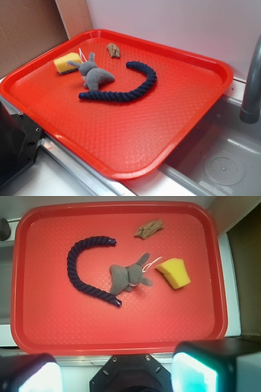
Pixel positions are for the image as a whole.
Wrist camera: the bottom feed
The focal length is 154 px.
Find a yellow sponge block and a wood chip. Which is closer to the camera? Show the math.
Yellow sponge block: at (174, 273), depth ≈ 27.6 cm
Wood chip: at (149, 229), depth ≈ 30.4 cm
Comparison: 27.6 < 30.4
Closer: yellow sponge block
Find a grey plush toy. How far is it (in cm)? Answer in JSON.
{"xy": [127, 277], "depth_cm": 27.2}
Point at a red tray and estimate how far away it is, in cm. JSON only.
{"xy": [116, 331], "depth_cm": 29.3}
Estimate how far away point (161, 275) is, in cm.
30.5
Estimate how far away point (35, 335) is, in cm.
29.1
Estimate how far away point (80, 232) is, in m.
0.311
